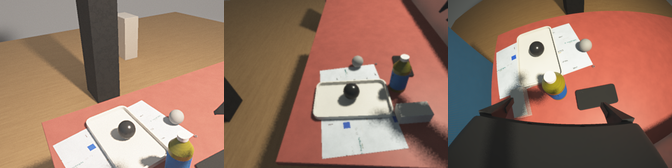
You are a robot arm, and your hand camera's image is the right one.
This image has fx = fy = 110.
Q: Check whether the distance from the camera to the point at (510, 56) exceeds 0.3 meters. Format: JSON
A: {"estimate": true}
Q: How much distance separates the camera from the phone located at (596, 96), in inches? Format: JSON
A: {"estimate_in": 15}
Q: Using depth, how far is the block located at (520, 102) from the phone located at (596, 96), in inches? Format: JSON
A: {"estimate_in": 11}
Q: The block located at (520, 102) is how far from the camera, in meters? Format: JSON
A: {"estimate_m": 0.37}
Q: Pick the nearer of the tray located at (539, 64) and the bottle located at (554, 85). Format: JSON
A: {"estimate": "bottle"}
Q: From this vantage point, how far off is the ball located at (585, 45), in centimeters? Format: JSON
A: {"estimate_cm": 41}
